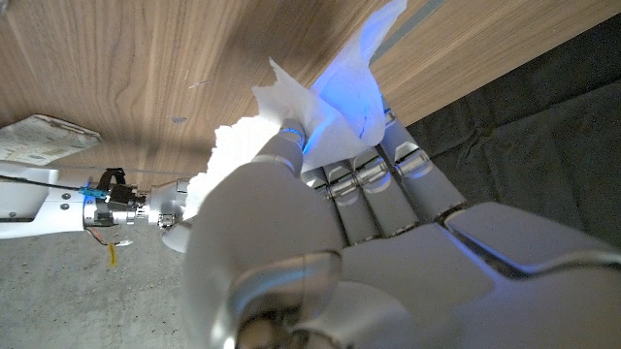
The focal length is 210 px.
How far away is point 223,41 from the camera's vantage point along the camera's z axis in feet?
0.83

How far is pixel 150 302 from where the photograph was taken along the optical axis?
2.176 feet

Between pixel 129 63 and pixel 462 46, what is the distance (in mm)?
454

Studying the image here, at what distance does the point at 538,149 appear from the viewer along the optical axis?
43.9 cm

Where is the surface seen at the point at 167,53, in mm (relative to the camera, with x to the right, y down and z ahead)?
(-172, -144, 257)

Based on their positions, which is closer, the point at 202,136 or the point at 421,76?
the point at 421,76

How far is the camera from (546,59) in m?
0.42

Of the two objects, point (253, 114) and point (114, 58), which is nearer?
point (114, 58)

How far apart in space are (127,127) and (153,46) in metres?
0.20

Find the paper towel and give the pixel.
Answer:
(325,112)

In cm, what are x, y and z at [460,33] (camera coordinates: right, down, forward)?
(20.6, -19.4, 29.8)

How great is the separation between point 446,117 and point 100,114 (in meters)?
0.71

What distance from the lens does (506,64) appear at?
0.38 m

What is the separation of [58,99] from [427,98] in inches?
23.64

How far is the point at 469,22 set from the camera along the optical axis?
0.28 meters

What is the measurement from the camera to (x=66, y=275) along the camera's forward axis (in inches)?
22.61

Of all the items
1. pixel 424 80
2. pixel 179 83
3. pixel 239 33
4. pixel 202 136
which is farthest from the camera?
pixel 202 136

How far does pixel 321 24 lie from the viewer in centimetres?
25.4
